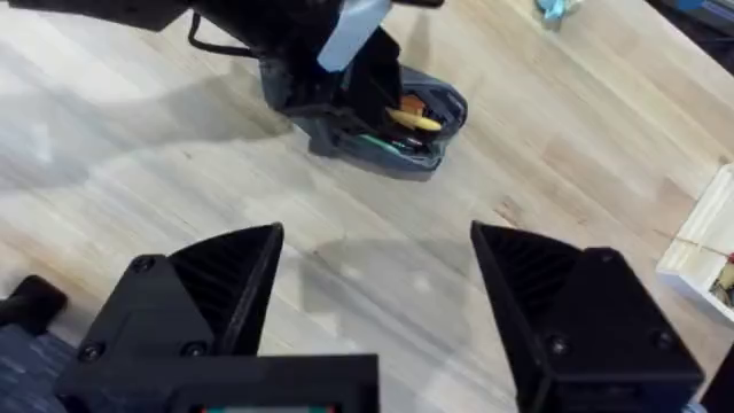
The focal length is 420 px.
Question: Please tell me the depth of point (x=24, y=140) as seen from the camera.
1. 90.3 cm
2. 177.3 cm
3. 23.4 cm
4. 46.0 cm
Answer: 4

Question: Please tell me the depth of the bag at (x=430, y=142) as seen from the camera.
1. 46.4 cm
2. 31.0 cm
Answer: 1

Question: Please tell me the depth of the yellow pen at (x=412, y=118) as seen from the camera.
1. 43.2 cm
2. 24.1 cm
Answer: 1

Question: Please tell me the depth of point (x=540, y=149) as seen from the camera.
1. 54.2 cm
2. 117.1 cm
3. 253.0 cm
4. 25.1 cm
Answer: 1

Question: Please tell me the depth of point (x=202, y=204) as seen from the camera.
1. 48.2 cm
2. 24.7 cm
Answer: 1

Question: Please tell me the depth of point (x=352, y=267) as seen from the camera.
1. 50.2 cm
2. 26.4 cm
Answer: 1

